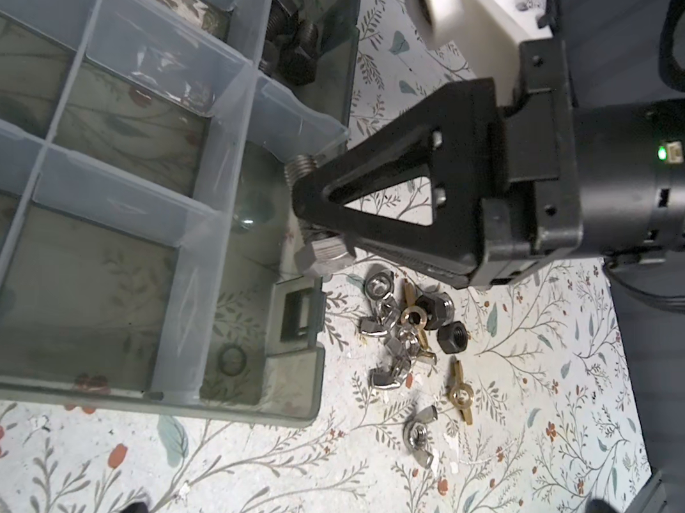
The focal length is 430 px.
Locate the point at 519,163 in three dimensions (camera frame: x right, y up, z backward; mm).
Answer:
(56, 27, -135)

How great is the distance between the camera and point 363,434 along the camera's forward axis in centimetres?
27.8

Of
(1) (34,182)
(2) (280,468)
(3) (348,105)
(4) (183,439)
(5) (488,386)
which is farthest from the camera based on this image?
(5) (488,386)

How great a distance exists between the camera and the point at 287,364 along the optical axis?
0.747 feet

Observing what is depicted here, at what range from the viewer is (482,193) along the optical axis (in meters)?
0.153

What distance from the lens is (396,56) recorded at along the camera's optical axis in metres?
0.387

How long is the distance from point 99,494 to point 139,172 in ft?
0.461

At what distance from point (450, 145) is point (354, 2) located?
6.93 inches

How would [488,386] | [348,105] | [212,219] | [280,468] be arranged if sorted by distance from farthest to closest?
[488,386] > [348,105] > [280,468] > [212,219]

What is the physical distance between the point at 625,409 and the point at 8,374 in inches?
25.98

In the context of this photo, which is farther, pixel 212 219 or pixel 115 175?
pixel 212 219

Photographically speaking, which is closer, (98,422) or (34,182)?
(34,182)

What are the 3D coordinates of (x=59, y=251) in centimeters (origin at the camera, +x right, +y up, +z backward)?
(-12.3, 0.2, -19.6)

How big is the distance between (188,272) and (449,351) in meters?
0.219

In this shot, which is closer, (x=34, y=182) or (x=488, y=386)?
(x=34, y=182)

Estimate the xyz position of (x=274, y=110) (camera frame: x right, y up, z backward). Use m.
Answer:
(-0.035, 0.072, -0.235)

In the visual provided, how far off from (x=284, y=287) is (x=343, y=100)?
4.38 inches

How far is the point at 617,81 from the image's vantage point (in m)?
0.632

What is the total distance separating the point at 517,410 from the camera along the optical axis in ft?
1.297

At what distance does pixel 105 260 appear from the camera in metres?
0.207

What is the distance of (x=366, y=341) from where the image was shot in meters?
0.297

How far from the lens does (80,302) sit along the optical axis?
0.197m

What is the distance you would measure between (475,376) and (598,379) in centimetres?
26.3
